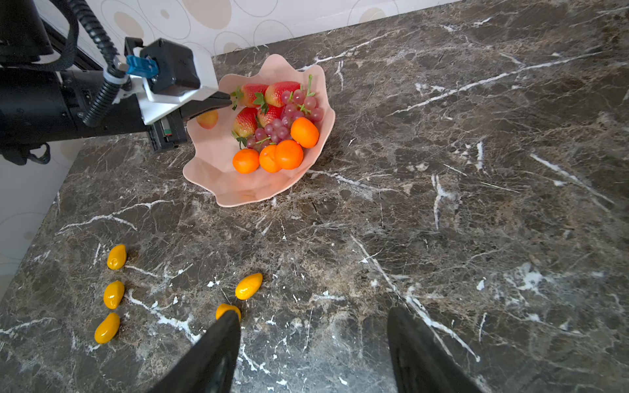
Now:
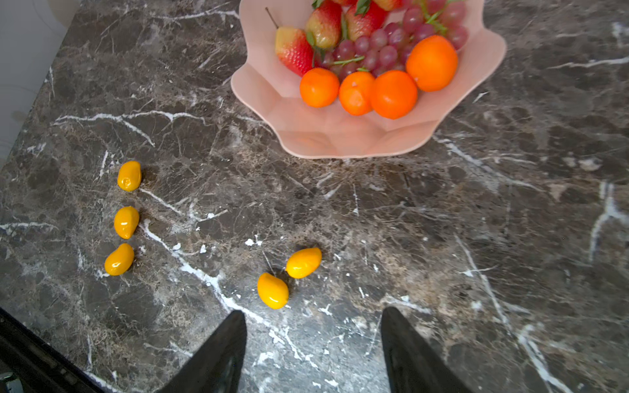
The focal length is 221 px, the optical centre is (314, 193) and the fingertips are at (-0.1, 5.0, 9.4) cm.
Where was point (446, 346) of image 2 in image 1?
[359, 322]
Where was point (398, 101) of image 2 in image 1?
[290, 158]
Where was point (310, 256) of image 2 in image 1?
[252, 278]
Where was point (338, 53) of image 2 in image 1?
[256, 136]
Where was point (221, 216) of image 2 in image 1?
[188, 270]
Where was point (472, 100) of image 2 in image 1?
[347, 145]
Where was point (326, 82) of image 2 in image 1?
[249, 156]
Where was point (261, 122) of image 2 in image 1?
[214, 193]
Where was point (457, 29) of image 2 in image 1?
[315, 110]
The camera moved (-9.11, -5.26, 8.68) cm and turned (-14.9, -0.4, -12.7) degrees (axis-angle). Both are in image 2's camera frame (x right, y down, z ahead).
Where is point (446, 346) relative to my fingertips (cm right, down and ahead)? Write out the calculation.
Same point in image 1: (359, 322)
Lens distortion: small
With the camera's turn undone = (359, 322) rotated by (14.9, 0.4, 12.7) degrees = (335, 260)
Disparity in x = 335 − 446 = -111 px
Pixels from centre = 335 − 314 = 21 px
Depth = (focal length × move right − pixels from centre × move ahead) / disparity = (221 × (-9.11) − 21 × 8.68) / (-111) = (-2013.31 − 182.28) / (-111) = -2195.59 / (-111) = 19.8 cm
Right of the camera ≈ 11.9 cm
Down from the camera ≈ 13.0 cm
Offset = (right, down, depth) − fingertips = (11.9, 13.0, 19.8) − (-0.1, 5.0, 9.4) = (12.0, 8.0, 10.4) cm
Between the fingers? no
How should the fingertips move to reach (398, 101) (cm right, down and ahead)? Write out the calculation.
Same point in image 1: (290, 158)
Lens distortion: small
With the camera's turn undone = (290, 158) rotated by (14.9, 0.4, 12.7) degrees = (305, 91)
Disparity in x = 305 − 398 = -93 px
Pixels from centre = 305 − 314 = -9 px
Depth = (focal length × move right − pixels from centre × move ahead) / disparity = (221 × (-9.11) − (-9) × 8.68) / (-93) = (-2013.31 − (-78.12)) / (-93) = -1935.19 / (-93) = 20.8 cm
Right of the camera ≈ 7.9 cm
Down from the camera ≈ -8.1 cm
Offset = (right, down, depth) − fingertips = (7.9, -8.1, 20.8) − (-0.1, 5.0, 9.4) = (8.0, -13.1, 11.4) cm
Between the fingers? no
